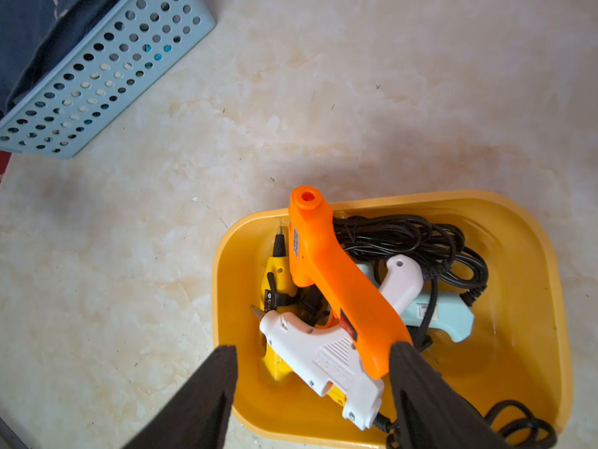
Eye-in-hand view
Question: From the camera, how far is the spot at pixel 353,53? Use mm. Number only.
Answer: 258

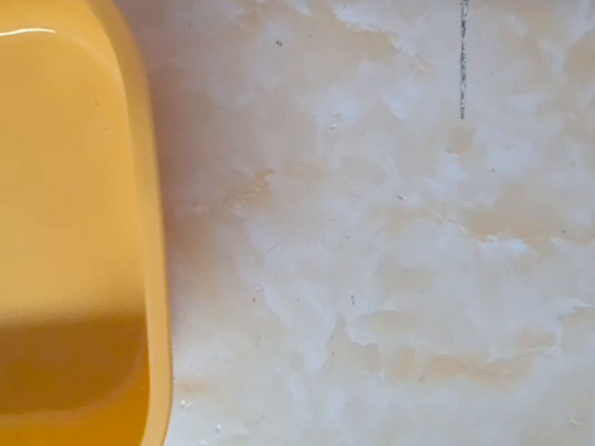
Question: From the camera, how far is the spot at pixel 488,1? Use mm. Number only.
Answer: 227

